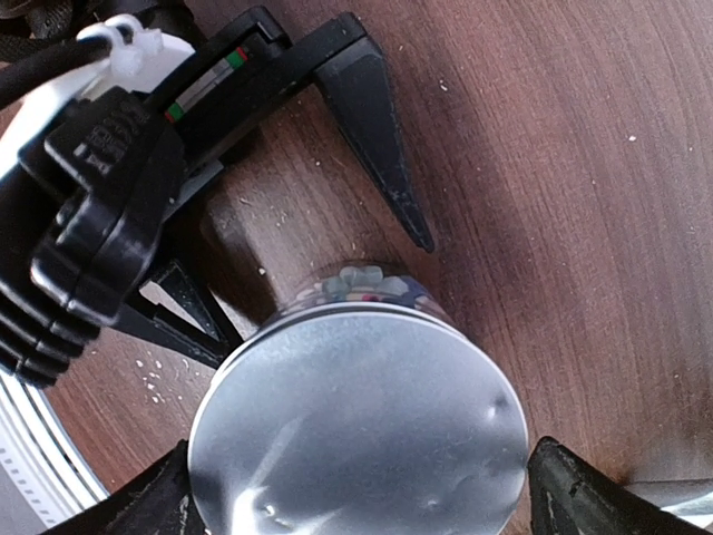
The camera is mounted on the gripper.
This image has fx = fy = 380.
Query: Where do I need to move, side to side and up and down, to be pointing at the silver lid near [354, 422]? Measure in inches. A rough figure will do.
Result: 0 inches to the left and 1 inch up in the gripper's own frame.
